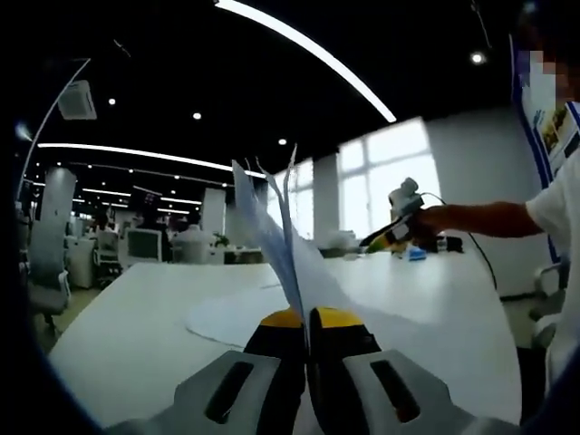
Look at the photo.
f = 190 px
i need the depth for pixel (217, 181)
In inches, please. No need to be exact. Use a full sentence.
From the viewpoint of this photo, pixel (217, 181) is 206 inches away.
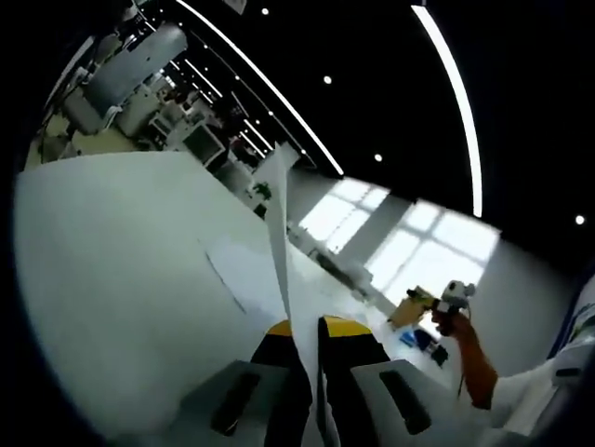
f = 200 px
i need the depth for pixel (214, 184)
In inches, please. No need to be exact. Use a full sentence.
From the viewpoint of this photo, pixel (214, 184) is 28 inches away.
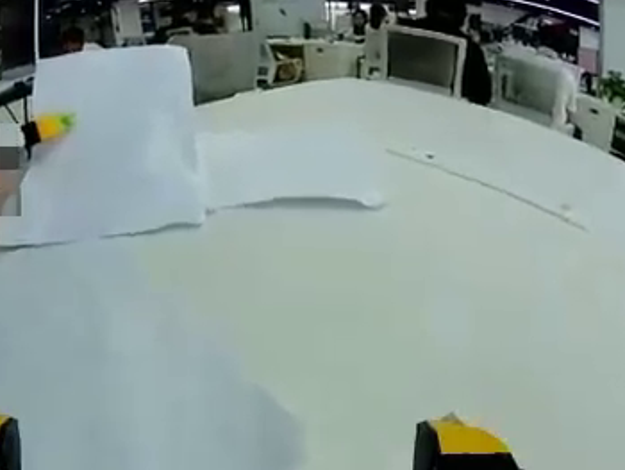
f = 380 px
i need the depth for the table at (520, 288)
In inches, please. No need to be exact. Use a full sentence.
From the viewpoint of this photo, the table at (520, 288) is 10 inches away.
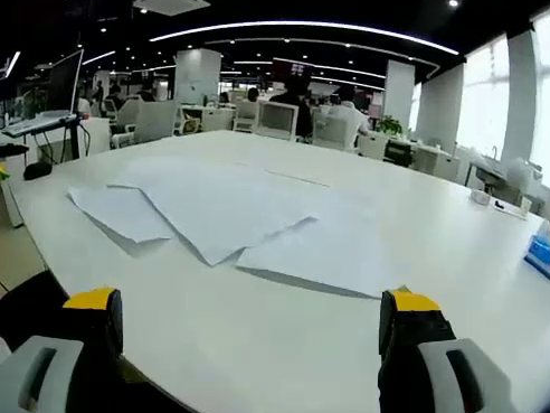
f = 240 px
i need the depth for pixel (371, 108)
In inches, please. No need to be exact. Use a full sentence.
From the viewpoint of this photo, pixel (371, 108) is 205 inches away.
